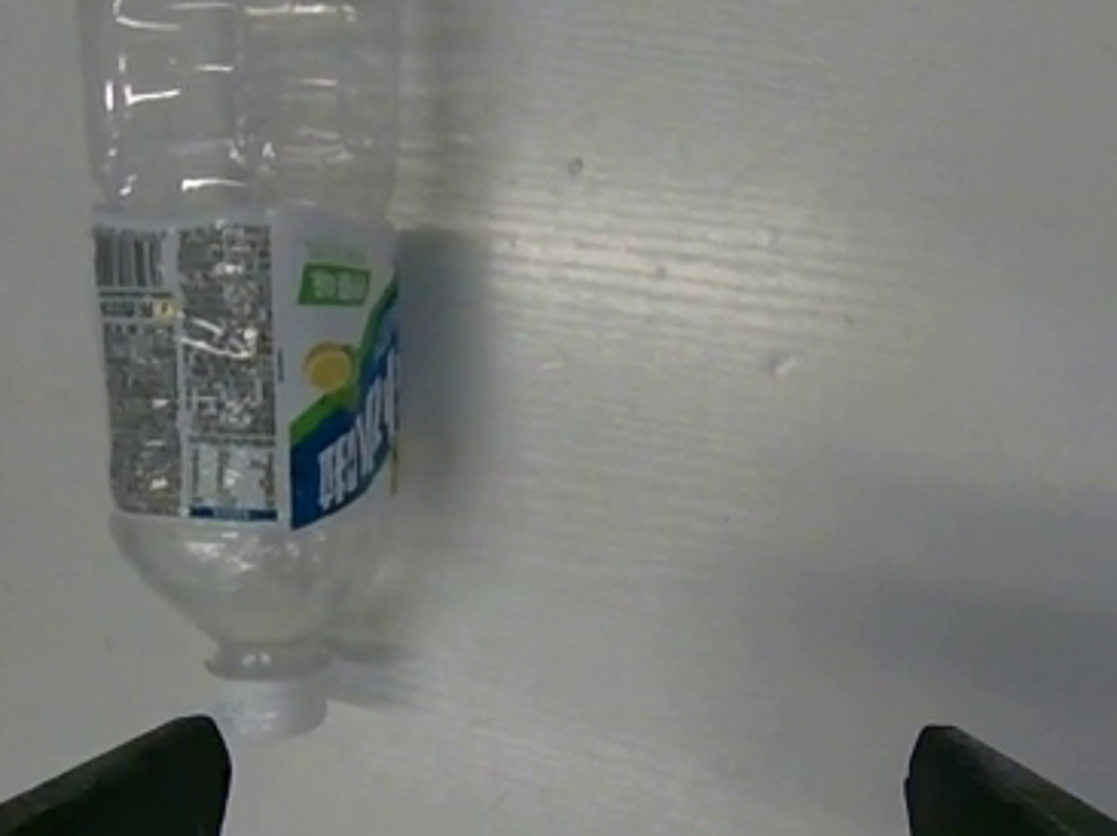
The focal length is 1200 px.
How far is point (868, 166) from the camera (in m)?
0.276
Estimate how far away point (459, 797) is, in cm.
34.4
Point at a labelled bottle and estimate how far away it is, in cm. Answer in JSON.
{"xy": [236, 4], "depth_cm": 25.1}
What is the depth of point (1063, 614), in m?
0.287
